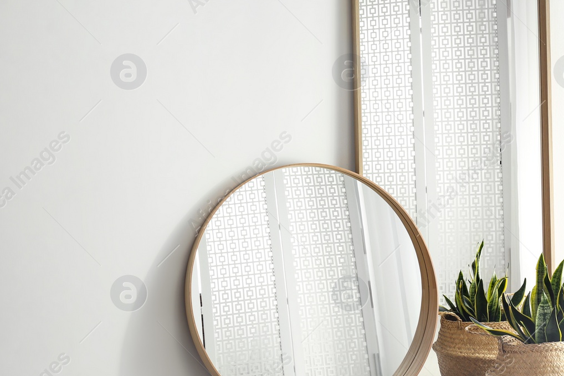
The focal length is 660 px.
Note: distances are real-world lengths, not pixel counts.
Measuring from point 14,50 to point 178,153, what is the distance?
1.87 ft

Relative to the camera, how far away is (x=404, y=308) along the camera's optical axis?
223 centimetres

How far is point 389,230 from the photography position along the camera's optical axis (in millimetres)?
2228

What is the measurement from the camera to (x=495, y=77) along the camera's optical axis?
2344mm

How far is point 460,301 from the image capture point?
87.9 inches

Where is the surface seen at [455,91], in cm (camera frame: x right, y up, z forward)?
(59, 33, 231)

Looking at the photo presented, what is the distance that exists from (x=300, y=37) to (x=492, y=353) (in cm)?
121

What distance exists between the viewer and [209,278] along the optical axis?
2.06 meters

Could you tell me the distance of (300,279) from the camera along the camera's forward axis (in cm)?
214

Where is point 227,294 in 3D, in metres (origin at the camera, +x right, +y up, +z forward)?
(-0.17, -0.33, 2.06)

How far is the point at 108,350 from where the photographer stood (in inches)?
78.6

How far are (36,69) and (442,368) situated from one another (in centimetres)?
162

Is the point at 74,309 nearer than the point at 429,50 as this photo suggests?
Yes

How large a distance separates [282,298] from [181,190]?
469 millimetres

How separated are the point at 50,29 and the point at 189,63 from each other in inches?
17.0

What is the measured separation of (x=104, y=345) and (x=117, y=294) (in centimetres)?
16

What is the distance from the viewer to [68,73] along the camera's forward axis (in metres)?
1.94

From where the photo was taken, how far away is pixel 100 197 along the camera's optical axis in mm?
1985

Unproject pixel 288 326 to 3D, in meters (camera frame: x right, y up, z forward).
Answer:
(0.02, -0.44, 2.11)
